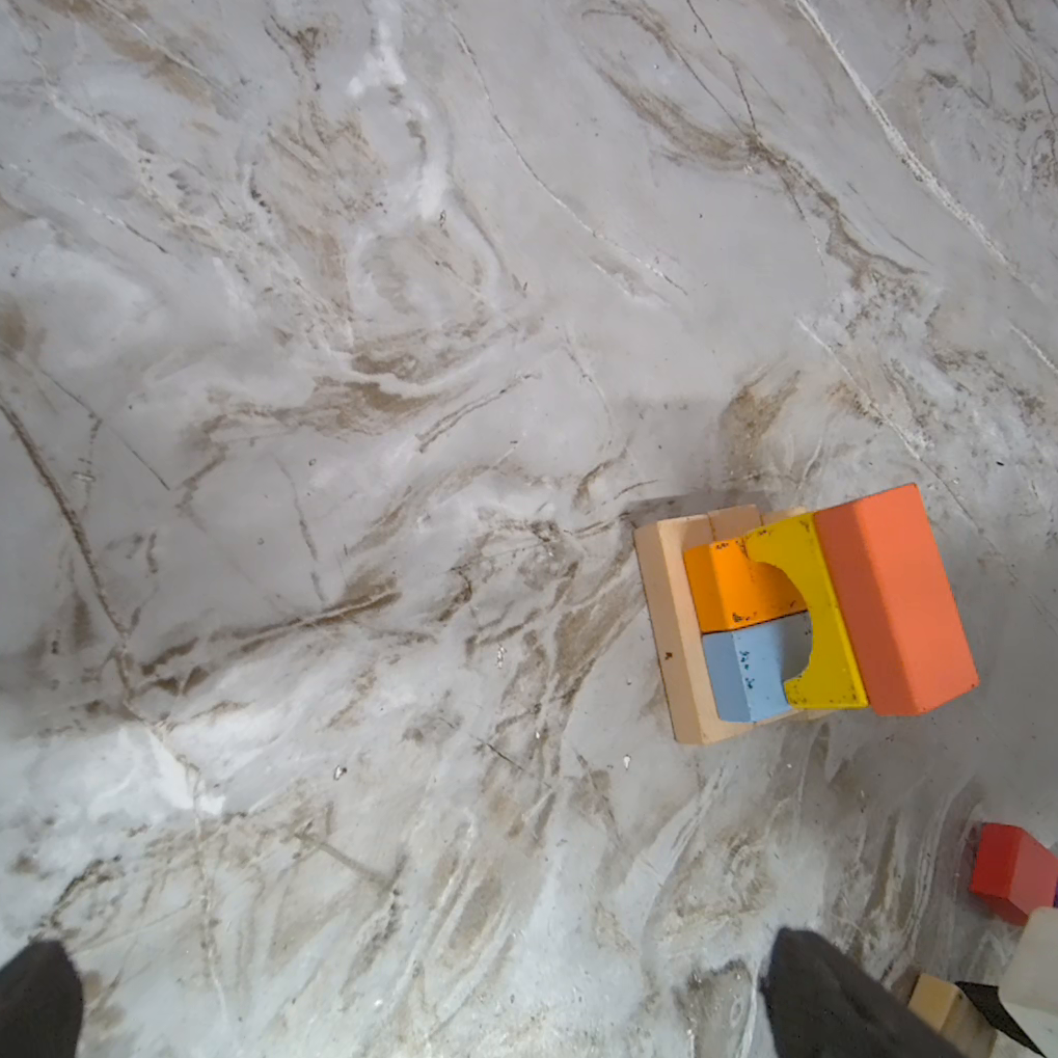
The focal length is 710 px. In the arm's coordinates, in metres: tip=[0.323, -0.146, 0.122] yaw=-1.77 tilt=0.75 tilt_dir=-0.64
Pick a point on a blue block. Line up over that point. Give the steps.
Blue block: at (748, 675)
Spot straight below the gripper: (273, 858)
Error right in the picture ~ 0.149 m
Error up in the picture ~ 0.049 m
Picture right, in the arm's axes = (cos(yaw), sin(yaw)) = (cos(-1.77), sin(-1.77)) = (-0.198, -0.980)
Picture up, in the arm's axes = (-sin(yaw), cos(yaw)) = (0.980, -0.198)
Move = error right * picture right + error up * picture up = 0.149 * (-0.198, -0.980) + 0.049 * (0.980, -0.198) = (0.019, -0.156) m
Target = tip + move = (0.323, -0.146) + (0.019, -0.156) = (0.342, -0.302) m
Length of the move = sqrt(0.019**2 + (-0.156)**2) = 0.157 m
Lined up before the move (within 0.02 m)? 0.157 >= 0.02, so no
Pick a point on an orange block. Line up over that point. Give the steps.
Orange block: at (732, 582)
Spot straight below the gripper: (273, 858)
Error right in the picture ~ 0.145 m
Error up in the picture ~ 0.078 m
Picture right, in the arm's axes = (cos(yaw), sin(yaw)) = (cos(-1.77), sin(-1.77)) = (-0.198, -0.980)
Picture up, in the arm's axes = (-sin(yaw), cos(yaw)) = (0.980, -0.198)
Move = error right * picture right + error up * picture up = 0.145 * (-0.198, -0.980) + 0.078 * (0.980, -0.198) = (0.048, -0.158) m
Target = tip + move = (0.323, -0.146) + (0.048, -0.158) = (0.371, -0.304) m
Length of the move = sqrt(0.048**2 + (-0.158)**2) = 0.165 m
Lined up before the move (within 0.02 m)? 0.165 >= 0.02, so no
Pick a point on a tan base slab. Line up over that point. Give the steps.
Tan base slab: at (674, 641)
Spot straight below the gripper: (273, 858)
Error right in the picture ~ 0.137 m
Error up in the picture ~ 0.061 m
Picture right, in the arm's axes = (cos(yaw), sin(yaw)) = (cos(-1.77), sin(-1.77)) = (-0.198, -0.980)
Picture up, in the arm's axes = (-sin(yaw), cos(yaw)) = (0.980, -0.198)
Move = error right * picture right + error up * picture up = 0.137 * (-0.198, -0.980) + 0.061 * (0.980, -0.198) = (0.033, -0.146) m
Target = tip + move = (0.323, -0.146) + (0.033, -0.146) = (0.356, -0.292) m
Length of the move = sqrt(0.033**2 + (-0.146)**2) = 0.150 m
Lined up before the move (within 0.02 m)? 0.150 >= 0.02, so no
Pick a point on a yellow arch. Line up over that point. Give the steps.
Yellow arch: at (816, 598)
Spot straight below the gripper: (273, 858)
Error right in the picture ~ 0.153 m
Error up in the picture ~ 0.069 m
Picture right, in the arm's axes = (cos(yaw), sin(yaw)) = (cos(-1.77), sin(-1.77)) = (-0.198, -0.980)
Picture up, in the arm's axes = (-sin(yaw), cos(yaw)) = (0.980, -0.198)
Move = error right * picture right + error up * picture up = 0.153 * (-0.198, -0.980) + 0.069 * (0.980, -0.198) = (0.037, -0.164) m
Target = tip + move = (0.323, -0.146) + (0.037, -0.164) = (0.360, -0.310) m
Length of the move = sqrt(0.037**2 + (-0.164)**2) = 0.168 m
Lined up before the move (within 0.02 m)? 0.168 >= 0.02, so no
